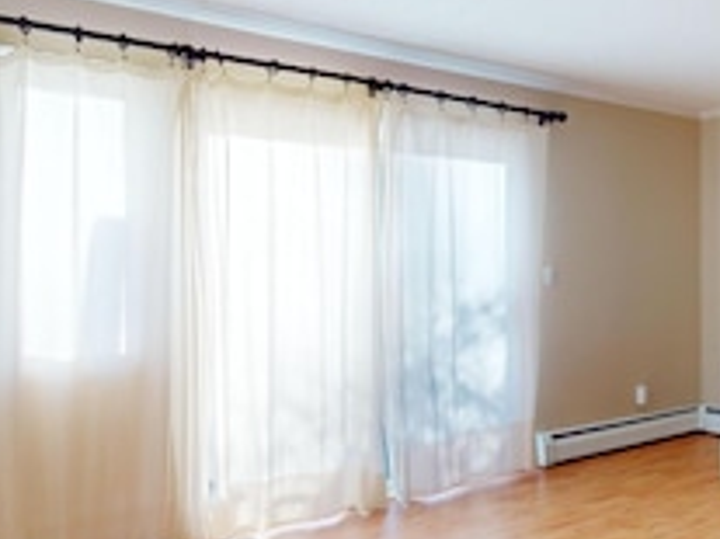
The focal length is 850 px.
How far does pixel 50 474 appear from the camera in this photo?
402 centimetres

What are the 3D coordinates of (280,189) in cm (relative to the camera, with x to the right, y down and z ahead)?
(-31, -38, 443)

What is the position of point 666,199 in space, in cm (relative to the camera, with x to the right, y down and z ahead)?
(217, -50, 577)

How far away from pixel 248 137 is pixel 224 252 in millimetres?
546

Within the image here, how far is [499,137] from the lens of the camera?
502 centimetres

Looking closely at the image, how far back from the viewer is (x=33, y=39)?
160 inches

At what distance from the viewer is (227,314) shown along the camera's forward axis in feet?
14.2

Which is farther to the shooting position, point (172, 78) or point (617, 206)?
point (617, 206)

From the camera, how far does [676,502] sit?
167 inches

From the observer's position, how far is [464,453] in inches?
192

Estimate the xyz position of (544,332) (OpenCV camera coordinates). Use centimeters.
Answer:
(116, 39, 527)

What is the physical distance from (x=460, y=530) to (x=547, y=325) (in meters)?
1.60

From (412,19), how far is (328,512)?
2452mm

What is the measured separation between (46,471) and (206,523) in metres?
0.67

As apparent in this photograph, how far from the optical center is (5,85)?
3.94m

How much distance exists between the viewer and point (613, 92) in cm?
539

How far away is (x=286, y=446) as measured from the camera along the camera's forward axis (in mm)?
4443

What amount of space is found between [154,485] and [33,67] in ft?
5.84

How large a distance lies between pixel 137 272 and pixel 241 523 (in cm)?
124

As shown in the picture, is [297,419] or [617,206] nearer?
[297,419]

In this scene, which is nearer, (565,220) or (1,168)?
(1,168)
